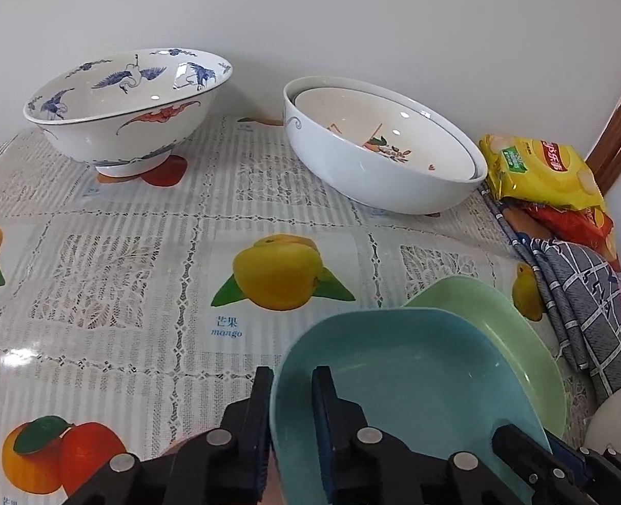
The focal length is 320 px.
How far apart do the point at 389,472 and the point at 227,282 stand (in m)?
0.15

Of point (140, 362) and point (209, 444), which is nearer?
point (209, 444)

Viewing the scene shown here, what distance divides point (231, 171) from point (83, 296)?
15.8cm

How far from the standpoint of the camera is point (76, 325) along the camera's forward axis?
14.1cm

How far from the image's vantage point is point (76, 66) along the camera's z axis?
8.17 inches

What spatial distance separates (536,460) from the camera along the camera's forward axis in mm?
93

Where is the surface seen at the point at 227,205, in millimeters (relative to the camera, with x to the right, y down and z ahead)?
(-62, -37, 233)

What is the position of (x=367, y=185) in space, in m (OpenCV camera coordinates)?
(0.041, -0.049, 0.222)

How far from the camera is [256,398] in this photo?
87 millimetres

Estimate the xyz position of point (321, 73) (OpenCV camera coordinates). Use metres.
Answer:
(0.015, -0.211, 0.327)

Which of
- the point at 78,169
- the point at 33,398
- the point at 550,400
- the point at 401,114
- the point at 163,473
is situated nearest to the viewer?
the point at 163,473

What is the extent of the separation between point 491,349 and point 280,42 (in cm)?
34.4

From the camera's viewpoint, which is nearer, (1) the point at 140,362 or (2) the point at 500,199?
(1) the point at 140,362

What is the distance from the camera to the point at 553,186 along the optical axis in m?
0.30

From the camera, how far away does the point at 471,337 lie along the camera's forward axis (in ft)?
0.48

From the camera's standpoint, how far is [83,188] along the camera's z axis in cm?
21.3

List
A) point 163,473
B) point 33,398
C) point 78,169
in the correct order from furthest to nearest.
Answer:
point 78,169
point 33,398
point 163,473

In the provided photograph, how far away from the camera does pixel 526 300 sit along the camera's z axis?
250 mm

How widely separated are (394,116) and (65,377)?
0.38 m

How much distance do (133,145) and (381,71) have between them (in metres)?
0.29

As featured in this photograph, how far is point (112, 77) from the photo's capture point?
24.4cm

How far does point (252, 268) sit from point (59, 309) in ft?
0.41

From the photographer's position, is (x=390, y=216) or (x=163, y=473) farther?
(x=390, y=216)
